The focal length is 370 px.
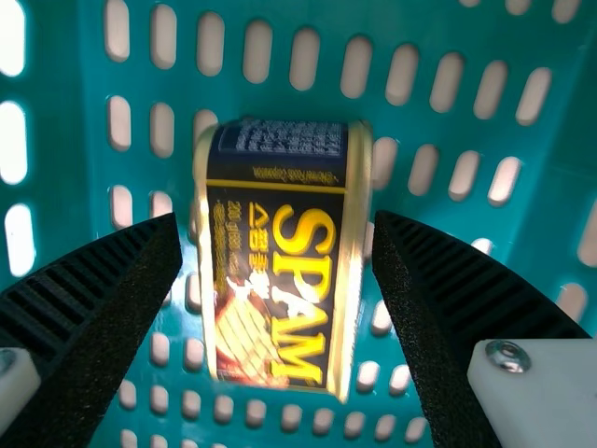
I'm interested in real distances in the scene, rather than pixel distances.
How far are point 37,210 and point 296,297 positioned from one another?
10.6cm

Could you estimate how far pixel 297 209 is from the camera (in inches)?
4.13

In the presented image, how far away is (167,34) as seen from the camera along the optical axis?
14.1cm

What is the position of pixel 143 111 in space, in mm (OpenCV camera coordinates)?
(-65, -45, 151)

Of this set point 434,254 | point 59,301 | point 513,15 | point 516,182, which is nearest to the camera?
point 59,301

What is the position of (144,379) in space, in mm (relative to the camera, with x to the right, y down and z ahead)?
(-86, 90, 201)

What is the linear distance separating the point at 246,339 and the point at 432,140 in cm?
10.7

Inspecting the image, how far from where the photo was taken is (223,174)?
104mm

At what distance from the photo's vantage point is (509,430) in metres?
0.055

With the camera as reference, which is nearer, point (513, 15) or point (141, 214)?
point (513, 15)

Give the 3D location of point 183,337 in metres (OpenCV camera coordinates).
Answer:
(-0.060, 0.062, 0.190)

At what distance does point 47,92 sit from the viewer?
13.4 centimetres

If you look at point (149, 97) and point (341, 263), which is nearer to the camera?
point (341, 263)

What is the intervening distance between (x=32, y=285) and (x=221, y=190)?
5.2 centimetres

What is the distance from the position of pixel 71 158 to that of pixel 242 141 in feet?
0.290

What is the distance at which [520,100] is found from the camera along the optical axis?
14.4 cm

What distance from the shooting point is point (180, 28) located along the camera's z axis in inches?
5.50

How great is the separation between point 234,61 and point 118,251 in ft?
0.280

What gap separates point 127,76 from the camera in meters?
0.147

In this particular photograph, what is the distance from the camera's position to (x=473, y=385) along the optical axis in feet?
0.211

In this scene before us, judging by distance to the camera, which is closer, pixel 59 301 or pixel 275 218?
pixel 59 301

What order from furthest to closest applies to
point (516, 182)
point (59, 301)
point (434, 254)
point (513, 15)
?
1. point (516, 182)
2. point (513, 15)
3. point (434, 254)
4. point (59, 301)

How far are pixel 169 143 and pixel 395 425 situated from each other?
0.195 meters
